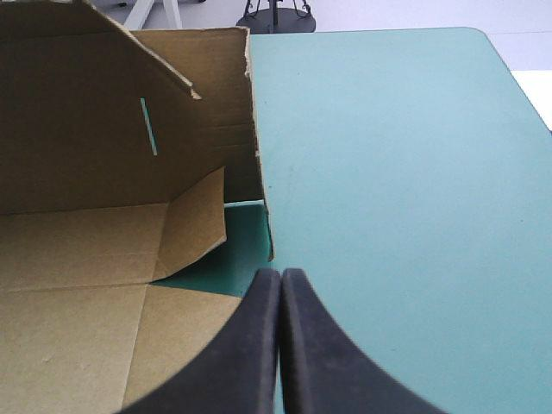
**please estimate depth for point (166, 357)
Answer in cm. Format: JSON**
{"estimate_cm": 34.3}

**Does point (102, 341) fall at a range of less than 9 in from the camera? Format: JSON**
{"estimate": false}

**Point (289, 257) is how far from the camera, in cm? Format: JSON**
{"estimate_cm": 40.9}

